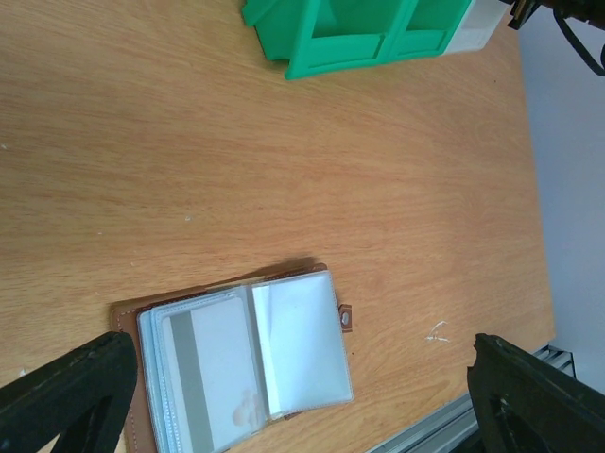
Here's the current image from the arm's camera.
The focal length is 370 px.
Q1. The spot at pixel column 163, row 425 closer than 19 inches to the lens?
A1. Yes

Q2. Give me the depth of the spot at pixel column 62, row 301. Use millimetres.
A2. I'd say 189 millimetres.

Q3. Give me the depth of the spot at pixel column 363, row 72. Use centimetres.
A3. Roughly 37.0 centimetres from the viewpoint.

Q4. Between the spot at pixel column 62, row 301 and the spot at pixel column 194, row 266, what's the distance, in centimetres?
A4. I'd say 7.3 centimetres.

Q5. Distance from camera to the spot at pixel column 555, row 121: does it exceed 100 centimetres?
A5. No

